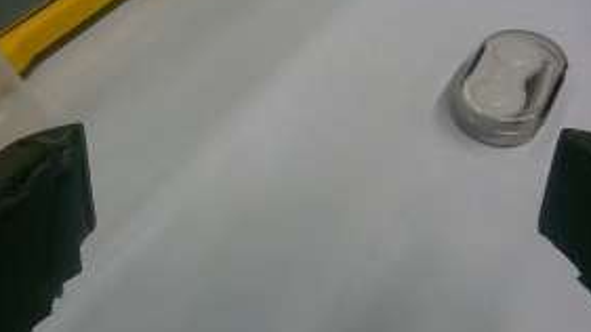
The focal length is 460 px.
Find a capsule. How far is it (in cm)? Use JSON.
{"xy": [507, 87], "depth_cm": 20.8}
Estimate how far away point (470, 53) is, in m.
0.246
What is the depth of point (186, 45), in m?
0.273
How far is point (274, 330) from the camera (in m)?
0.172
